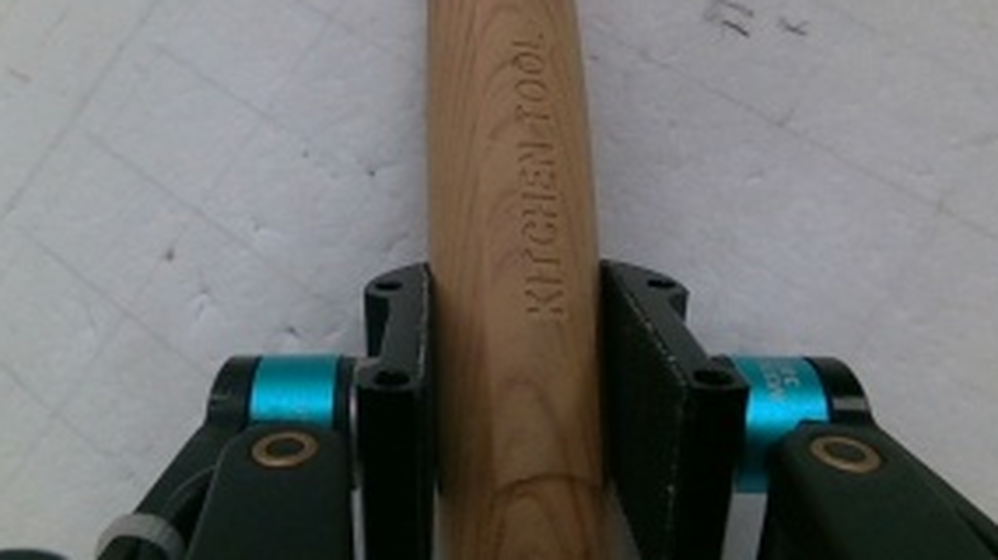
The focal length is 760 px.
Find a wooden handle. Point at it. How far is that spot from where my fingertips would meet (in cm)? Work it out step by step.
Where the fingertips would meet: at (509, 347), depth: about 11.4 cm
Wooden handle: at (513, 243), depth: about 8.7 cm
Forward = object depth - fingertip depth = 8.7 - 11.4 = -2.7 cm
Right of the fingertips: about -0.2 cm
Down from the fingertips: about -1.4 cm
Distance = sqrt(forward^2 + right^2 + down^2) = sqrt((-2.7)^2 + (-0.2)^2 + (-1.4)^2) = 3.0 cm
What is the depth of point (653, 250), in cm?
11.1
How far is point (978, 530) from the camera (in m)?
0.061
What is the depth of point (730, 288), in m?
0.108
